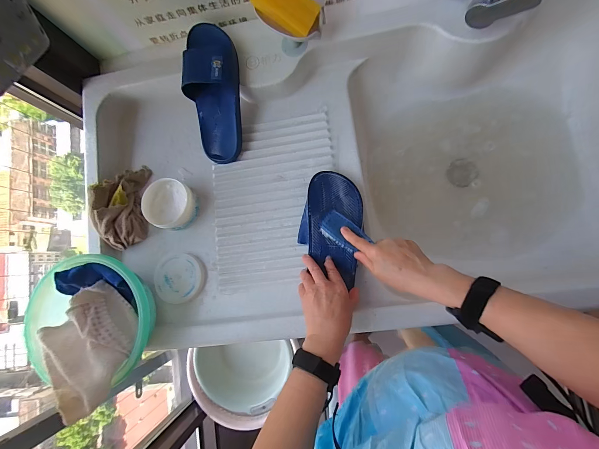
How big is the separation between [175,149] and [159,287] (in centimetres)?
29.2

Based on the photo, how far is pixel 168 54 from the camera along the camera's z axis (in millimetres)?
625

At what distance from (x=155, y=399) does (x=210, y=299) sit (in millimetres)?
871

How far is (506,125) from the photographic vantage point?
0.64 metres

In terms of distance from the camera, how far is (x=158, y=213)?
22.01 inches

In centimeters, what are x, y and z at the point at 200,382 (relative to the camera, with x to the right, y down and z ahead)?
(-32.6, 51.9, 92.4)

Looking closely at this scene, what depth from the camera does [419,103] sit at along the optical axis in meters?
0.64

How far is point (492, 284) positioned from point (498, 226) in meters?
0.33

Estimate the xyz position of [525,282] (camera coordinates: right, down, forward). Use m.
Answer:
(0.424, 0.109, 0.530)

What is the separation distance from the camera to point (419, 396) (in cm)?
34.6

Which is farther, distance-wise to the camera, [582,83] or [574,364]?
[582,83]

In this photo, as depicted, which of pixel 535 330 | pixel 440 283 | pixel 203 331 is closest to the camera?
pixel 535 330

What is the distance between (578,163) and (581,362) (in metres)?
0.55

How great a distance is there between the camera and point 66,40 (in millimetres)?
570

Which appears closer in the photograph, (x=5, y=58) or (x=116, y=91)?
(x=5, y=58)

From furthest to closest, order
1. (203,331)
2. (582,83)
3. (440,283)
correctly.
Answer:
1. (582,83)
2. (203,331)
3. (440,283)

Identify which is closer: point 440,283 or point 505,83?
point 440,283

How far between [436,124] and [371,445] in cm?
63.4

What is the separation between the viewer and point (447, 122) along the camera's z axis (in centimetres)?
65.1

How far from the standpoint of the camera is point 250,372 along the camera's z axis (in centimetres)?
96.0

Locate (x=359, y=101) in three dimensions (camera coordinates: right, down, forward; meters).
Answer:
(0.133, -0.274, 0.630)

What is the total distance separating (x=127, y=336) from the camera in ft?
1.50

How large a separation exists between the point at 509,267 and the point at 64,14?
3.268 feet
